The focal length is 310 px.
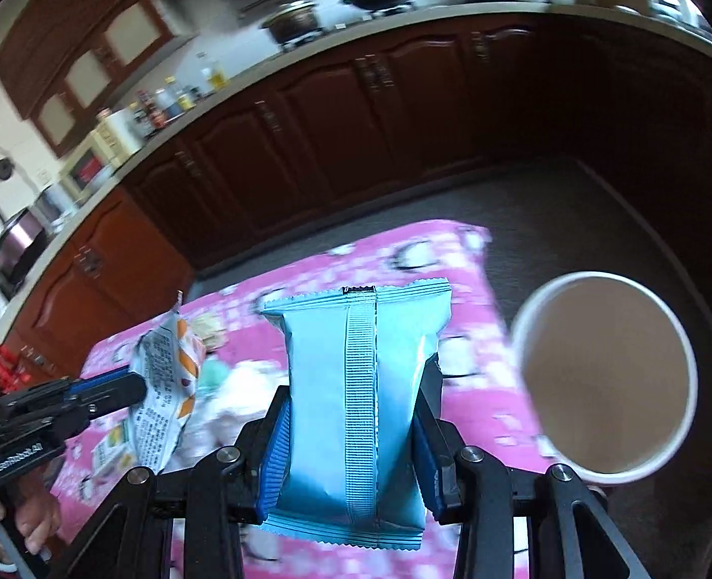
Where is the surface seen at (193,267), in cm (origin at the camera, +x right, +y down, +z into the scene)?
(-86.5, -13.3, 150.5)

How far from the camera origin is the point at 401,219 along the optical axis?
51.32 inches

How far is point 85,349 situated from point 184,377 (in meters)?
1.089

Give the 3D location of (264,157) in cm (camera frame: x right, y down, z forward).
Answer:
(-35.9, -53.8, 114.3)

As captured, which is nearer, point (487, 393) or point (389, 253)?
point (487, 393)

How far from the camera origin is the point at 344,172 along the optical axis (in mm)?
1231

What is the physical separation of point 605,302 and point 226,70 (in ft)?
5.933

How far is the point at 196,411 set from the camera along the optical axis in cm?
24.0

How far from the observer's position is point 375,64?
901mm

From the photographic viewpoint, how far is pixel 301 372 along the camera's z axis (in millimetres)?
107

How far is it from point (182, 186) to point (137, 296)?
51.7 cm

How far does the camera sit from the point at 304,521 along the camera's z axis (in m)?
0.086

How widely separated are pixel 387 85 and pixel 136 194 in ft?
3.869

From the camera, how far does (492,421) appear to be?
20.0 cm

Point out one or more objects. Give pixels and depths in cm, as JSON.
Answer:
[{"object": "light blue packet", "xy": [355, 387], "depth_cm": 10.2}, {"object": "round white-rimmed bin", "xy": [602, 377], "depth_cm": 39.6}]

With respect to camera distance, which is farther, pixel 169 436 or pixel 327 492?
pixel 169 436

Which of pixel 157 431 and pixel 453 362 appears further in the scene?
pixel 453 362

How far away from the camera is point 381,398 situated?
9.9 cm
